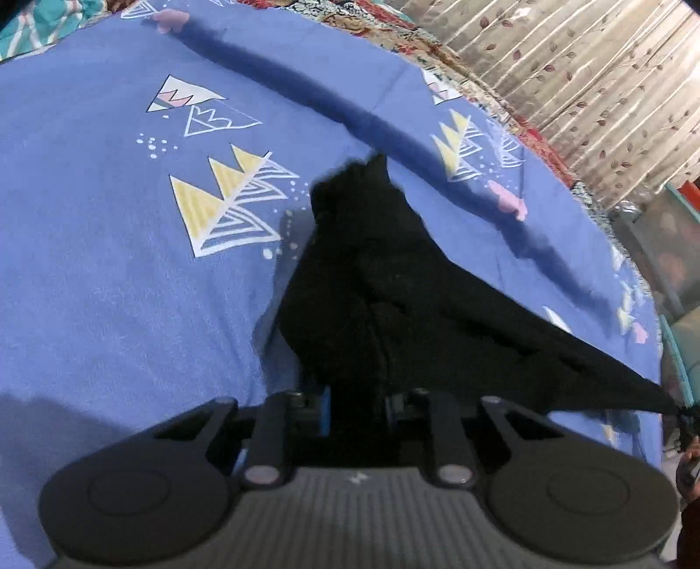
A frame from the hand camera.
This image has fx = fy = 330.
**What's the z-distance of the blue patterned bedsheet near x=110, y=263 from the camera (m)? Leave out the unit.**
0.134

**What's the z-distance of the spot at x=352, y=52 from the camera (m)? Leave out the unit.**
0.374

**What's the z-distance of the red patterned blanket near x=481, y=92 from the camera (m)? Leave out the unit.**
0.575

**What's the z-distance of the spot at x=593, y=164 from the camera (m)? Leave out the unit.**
1.011

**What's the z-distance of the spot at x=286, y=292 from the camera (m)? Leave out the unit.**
0.173

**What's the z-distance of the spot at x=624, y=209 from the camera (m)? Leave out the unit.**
1.026

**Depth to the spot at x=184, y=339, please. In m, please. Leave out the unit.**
0.141

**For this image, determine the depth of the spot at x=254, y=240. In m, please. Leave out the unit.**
0.198

